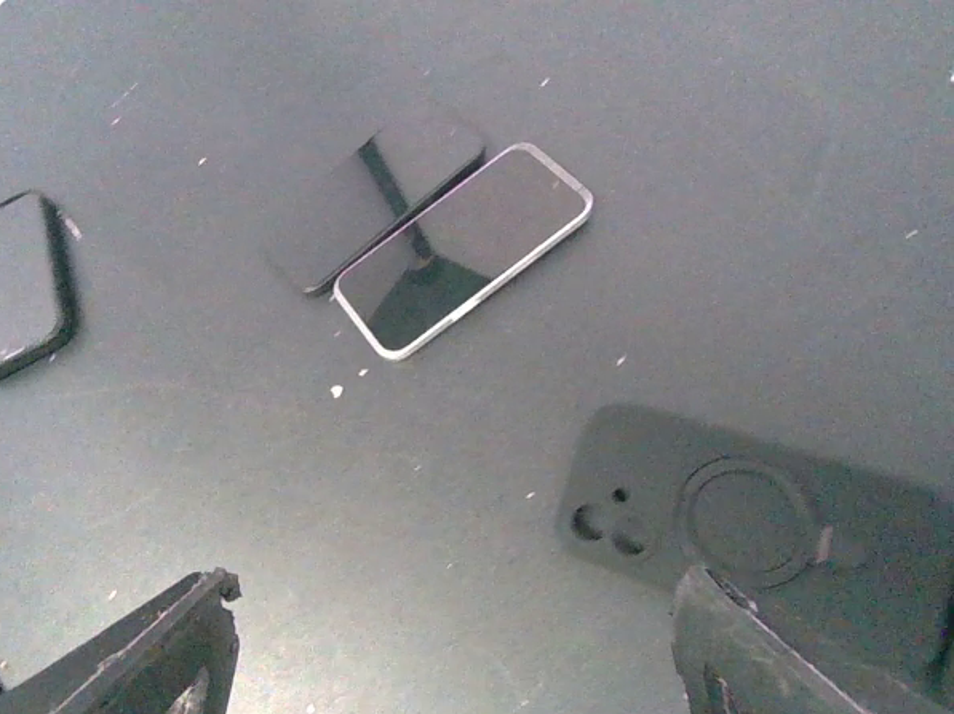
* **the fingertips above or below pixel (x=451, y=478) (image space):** below
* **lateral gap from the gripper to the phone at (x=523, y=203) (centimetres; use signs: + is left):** -4.2
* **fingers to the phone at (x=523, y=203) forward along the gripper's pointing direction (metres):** 0.301
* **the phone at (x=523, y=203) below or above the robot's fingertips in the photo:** above
